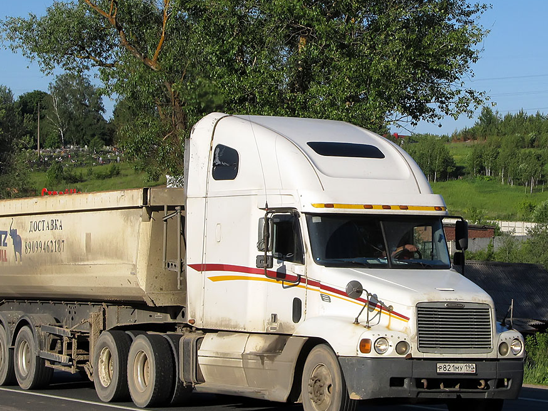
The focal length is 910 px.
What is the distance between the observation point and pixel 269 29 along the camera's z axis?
1004 inches

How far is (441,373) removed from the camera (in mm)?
10061

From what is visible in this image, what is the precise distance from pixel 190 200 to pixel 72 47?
77.7 feet

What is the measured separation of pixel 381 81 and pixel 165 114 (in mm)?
7783

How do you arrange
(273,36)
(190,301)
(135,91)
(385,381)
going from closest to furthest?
(385,381)
(190,301)
(273,36)
(135,91)

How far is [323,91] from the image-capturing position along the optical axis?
2401cm

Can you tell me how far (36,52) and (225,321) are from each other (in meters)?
25.5

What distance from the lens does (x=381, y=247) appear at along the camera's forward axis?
1102 centimetres

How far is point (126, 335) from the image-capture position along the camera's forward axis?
1374cm

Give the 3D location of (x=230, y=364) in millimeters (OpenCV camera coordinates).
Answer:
(-557, 2055, 11704)

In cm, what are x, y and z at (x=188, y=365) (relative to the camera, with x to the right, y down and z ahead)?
(-118, 220, 1251)

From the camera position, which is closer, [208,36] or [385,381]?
[385,381]

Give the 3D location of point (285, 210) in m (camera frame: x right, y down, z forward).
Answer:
(0.14, 0.06, 11.05)

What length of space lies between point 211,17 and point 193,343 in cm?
1529

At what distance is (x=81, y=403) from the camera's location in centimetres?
1377

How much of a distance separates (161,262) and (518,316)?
25142mm

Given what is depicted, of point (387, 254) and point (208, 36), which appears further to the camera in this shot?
point (208, 36)

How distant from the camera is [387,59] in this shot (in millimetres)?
24721

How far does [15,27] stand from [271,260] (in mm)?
27193

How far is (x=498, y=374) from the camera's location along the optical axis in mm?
10320

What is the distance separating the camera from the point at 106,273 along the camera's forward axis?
13.7m

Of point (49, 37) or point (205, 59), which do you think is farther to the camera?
point (49, 37)

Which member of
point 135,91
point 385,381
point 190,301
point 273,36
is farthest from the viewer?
point 135,91
